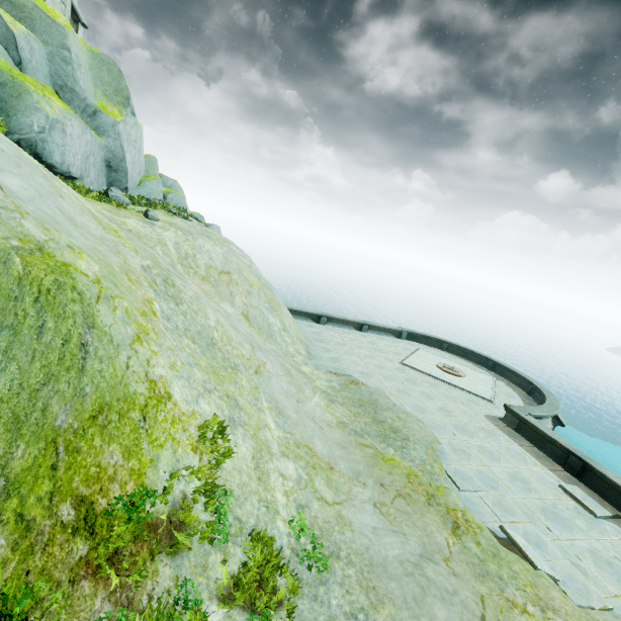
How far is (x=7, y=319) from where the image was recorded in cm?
441

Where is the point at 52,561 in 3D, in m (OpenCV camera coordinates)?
(-3.35, 3.25, 4.16)

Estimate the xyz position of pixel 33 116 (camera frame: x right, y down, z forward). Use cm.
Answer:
(-1013, -708, 1168)

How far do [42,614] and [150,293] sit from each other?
5.44 metres

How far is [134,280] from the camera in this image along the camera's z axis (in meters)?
7.16

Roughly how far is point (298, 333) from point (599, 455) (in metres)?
47.6

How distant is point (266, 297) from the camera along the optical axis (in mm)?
17966

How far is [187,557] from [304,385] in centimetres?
768

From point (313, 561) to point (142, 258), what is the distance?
25.7 ft

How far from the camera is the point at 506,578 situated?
23.6 ft

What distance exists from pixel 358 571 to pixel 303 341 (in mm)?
13207

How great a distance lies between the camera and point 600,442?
45.2 metres

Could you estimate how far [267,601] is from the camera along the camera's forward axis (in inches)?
208

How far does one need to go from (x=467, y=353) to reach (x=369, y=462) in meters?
20.7

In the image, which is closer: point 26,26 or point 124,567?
point 124,567

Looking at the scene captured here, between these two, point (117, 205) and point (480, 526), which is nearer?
point (480, 526)

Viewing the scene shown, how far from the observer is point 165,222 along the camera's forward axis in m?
15.1

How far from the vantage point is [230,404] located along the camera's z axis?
25.5 feet

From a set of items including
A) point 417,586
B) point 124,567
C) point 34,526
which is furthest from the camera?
point 417,586

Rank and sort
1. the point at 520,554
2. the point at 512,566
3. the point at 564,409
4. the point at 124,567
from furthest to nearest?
the point at 564,409, the point at 520,554, the point at 512,566, the point at 124,567

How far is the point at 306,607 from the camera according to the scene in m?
5.45

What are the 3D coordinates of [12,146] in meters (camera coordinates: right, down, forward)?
(-6.86, -3.78, 7.34)

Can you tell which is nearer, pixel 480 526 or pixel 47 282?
pixel 47 282
